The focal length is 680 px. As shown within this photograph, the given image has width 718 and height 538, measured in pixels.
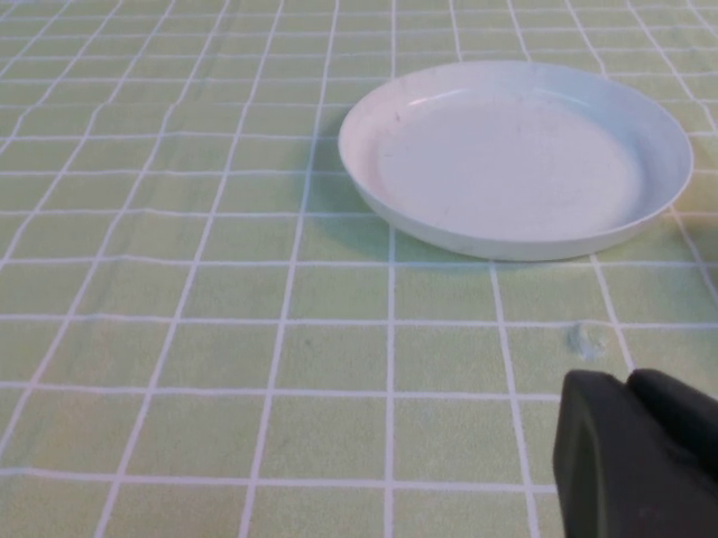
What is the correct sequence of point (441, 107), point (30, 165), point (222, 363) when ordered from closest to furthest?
point (222, 363), point (30, 165), point (441, 107)

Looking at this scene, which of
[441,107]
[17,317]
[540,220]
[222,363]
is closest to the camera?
[222,363]

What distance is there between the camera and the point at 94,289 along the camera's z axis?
0.322m

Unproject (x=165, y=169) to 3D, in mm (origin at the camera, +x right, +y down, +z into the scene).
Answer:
(-111, -64, 397)

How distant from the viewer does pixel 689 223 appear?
13.44 inches

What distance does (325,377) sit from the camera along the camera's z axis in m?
0.276

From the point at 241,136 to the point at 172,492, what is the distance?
0.246 m

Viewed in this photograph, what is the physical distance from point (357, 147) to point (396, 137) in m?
0.034

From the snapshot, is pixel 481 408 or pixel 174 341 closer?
pixel 481 408

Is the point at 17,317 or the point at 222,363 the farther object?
the point at 17,317

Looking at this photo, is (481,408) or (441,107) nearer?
(481,408)

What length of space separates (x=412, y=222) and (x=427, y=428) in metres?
0.113

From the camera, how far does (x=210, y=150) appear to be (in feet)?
1.350

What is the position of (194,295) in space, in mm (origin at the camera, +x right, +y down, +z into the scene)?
(-75, 8, 316)

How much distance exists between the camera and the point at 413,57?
0.499 meters

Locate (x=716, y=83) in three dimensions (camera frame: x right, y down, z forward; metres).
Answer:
(0.240, -0.130, 0.453)

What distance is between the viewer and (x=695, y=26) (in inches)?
20.61

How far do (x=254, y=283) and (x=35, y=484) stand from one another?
0.124m

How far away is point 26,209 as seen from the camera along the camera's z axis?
373 millimetres

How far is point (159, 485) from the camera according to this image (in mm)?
243

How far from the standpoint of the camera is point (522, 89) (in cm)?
43.7

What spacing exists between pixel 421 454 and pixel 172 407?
0.326 feet

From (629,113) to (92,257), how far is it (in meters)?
0.314
